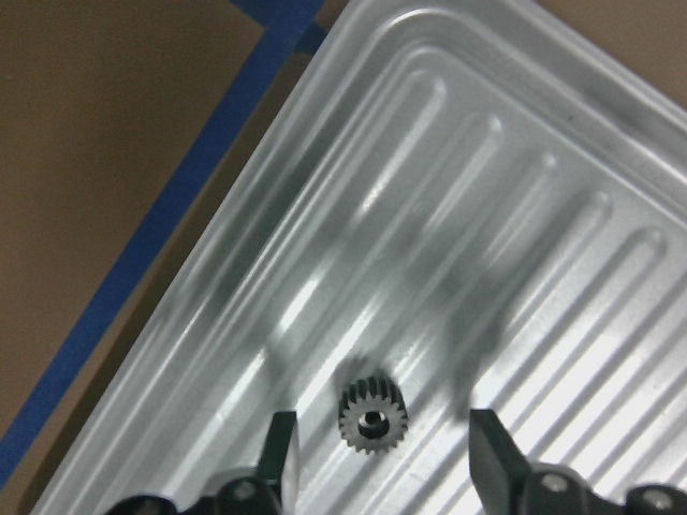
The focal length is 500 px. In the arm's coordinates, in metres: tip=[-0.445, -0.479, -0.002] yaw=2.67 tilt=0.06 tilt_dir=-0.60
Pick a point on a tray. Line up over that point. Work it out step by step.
Tray: at (516, 214)
Going straight down, the gripper lands at: (382, 437)
Offset right in the picture ≈ 0.041 m
Offset up in the picture ≈ 0.071 m
Picture right, in the arm's axes = (cos(yaw), sin(yaw)) = (cos(2.67), sin(2.67)) = (-0.891, 0.454)
Picture up, in the arm's axes = (-sin(yaw), cos(yaw)) = (-0.454, -0.891)
Move = offset right × picture right + offset up × picture up = 0.041 × (-0.891, 0.454) + 0.071 × (-0.454, -0.891) = (-0.069, -0.045) m
Goal = tip + move = (-0.445, -0.479) + (-0.069, -0.045) = (-0.514, -0.524) m
Distance to move = √((-0.069)² + (-0.045)²) = 0.082 m
Lined up already (within 0.02 m)? 0.082 ≥ 0.02, so no
